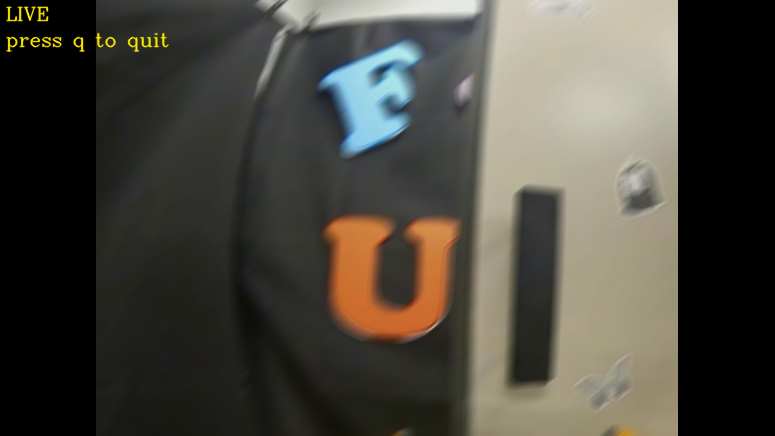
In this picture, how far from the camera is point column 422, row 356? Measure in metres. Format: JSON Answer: {"estimate_m": 0.741}
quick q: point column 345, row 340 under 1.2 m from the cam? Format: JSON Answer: {"estimate": true}
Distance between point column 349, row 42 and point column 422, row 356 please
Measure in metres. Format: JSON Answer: {"estimate_m": 0.940}
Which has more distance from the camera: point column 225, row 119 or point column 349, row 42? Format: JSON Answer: {"estimate": "point column 349, row 42"}
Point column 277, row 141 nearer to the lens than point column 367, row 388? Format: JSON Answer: {"estimate": false}
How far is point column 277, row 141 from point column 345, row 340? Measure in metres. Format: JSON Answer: {"estimate_m": 0.569}
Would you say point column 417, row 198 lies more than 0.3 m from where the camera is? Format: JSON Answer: {"estimate": true}
